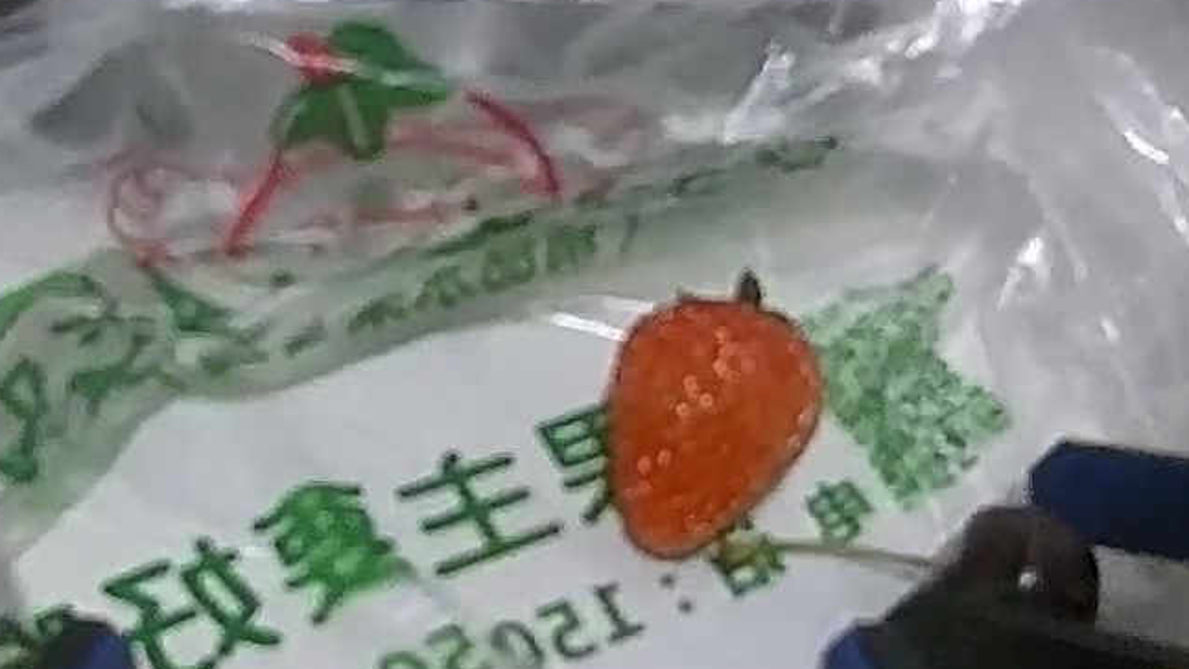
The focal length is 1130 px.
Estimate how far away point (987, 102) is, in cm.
21.4
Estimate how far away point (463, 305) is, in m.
0.213
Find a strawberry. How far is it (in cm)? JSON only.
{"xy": [716, 387], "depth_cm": 17.2}
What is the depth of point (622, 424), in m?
0.180
